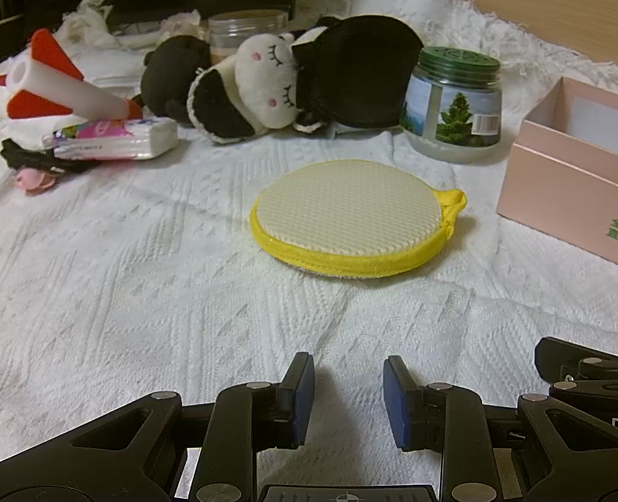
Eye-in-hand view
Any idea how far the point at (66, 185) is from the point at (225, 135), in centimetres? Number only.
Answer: 13.7
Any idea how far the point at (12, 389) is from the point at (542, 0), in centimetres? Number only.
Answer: 56.6
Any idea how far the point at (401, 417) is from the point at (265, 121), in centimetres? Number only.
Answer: 28.3
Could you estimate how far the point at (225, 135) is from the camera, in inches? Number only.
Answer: 13.4
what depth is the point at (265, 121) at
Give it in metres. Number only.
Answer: 0.337
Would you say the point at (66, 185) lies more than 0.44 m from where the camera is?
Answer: no
